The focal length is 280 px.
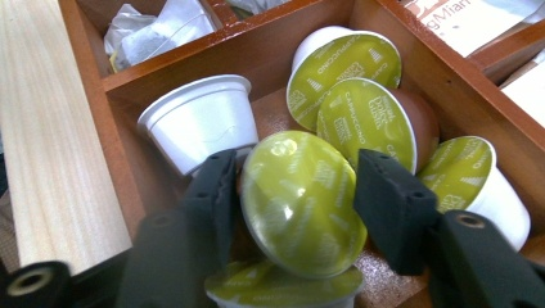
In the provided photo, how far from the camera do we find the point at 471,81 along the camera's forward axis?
100mm

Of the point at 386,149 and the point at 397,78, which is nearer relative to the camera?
the point at 386,149

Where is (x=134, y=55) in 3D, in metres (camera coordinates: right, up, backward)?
(-0.067, 0.047, -0.134)

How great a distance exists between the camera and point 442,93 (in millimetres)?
111

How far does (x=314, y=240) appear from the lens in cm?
8.1

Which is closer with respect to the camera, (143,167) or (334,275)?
(334,275)

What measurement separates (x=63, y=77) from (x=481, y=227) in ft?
0.731

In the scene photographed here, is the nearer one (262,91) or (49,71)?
(262,91)

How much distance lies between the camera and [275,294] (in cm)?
7.9

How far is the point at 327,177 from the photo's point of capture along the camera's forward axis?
8.7 cm

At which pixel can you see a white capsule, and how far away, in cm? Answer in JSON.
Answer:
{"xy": [201, 122], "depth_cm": 10.6}

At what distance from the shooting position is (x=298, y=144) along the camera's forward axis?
9.1 cm

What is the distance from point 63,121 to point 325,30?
15.6 centimetres

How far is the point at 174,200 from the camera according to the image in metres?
0.129

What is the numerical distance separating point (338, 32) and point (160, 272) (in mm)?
109

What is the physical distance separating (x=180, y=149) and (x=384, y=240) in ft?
0.251

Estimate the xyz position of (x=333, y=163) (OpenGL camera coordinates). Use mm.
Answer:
(20, -3, -90)

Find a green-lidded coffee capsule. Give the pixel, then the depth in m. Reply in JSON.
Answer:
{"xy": [298, 202], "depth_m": 0.083}

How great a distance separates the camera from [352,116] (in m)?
0.115
